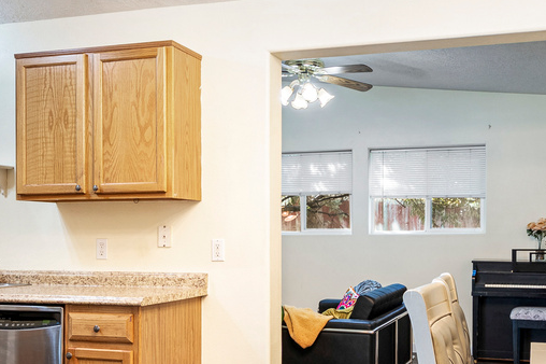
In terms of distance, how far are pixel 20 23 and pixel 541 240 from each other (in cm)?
493

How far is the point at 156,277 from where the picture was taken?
3.49 m

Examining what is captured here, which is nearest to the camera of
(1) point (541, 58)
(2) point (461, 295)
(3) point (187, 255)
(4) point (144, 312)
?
(4) point (144, 312)

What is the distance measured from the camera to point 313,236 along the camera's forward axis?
7.29 meters

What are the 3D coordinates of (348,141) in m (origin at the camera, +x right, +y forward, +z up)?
(0.87, 7.23, 0.45)

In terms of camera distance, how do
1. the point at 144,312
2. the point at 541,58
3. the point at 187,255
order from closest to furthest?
the point at 144,312
the point at 187,255
the point at 541,58

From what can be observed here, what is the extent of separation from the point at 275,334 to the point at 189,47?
1.58m

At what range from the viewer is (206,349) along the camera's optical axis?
3360 mm

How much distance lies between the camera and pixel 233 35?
343 centimetres

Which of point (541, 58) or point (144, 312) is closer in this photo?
point (144, 312)

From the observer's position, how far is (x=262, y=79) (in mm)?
3354

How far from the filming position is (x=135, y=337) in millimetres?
2856

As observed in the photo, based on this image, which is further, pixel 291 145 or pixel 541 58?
pixel 291 145

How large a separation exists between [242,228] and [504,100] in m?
4.23

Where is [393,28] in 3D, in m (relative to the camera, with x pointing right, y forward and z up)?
(0.59, 3.10, 0.73)

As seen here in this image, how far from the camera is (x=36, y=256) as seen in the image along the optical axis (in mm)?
3830

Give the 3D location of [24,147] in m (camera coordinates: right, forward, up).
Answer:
(-1.27, 3.48, 0.17)

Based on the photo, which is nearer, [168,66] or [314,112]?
[168,66]

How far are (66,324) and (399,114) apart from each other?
15.9 ft

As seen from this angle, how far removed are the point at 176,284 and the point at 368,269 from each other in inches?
153

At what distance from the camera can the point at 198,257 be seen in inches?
135

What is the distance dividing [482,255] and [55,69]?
464 cm

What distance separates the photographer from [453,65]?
5.45 m
